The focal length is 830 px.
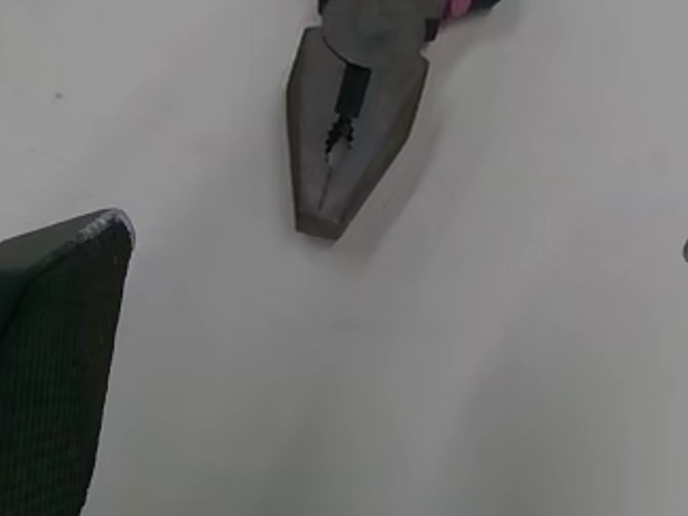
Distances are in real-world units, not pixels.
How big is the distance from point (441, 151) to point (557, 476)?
0.208 ft

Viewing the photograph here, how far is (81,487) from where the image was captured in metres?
0.086

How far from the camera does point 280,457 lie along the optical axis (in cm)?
14.0

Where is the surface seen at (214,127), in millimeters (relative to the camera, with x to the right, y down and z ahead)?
(-25, -25, 159)

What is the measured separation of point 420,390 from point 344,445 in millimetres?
16

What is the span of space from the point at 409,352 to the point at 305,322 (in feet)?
0.063

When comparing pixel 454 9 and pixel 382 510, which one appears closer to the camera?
pixel 382 510

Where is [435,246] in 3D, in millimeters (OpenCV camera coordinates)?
(17, -2, 155)

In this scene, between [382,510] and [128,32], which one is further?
[128,32]

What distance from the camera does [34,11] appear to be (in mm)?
165

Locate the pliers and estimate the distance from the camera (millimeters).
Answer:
(377, 11), 159 millimeters

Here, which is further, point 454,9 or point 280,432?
point 454,9

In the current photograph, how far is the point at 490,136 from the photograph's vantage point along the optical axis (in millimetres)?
163

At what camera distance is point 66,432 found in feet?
0.265

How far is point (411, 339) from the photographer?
0.148m

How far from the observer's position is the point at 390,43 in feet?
0.513

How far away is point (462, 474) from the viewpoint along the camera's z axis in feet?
0.462

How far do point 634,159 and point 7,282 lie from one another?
0.422ft
